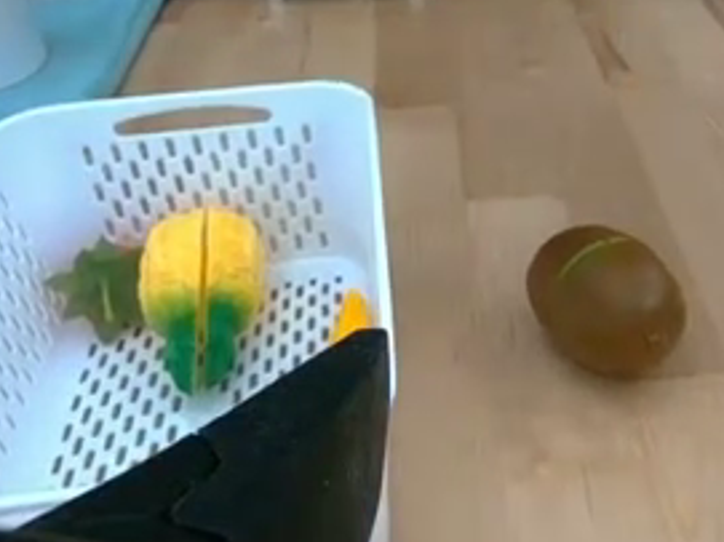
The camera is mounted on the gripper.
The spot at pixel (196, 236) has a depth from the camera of 34.6cm.
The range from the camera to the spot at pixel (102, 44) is 58.1cm.
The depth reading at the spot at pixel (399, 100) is 51.1cm.
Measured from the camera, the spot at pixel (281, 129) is 36.0cm away.
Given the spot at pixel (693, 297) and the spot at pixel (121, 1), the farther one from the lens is the spot at pixel (121, 1).
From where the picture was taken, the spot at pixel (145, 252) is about 35.2cm away.
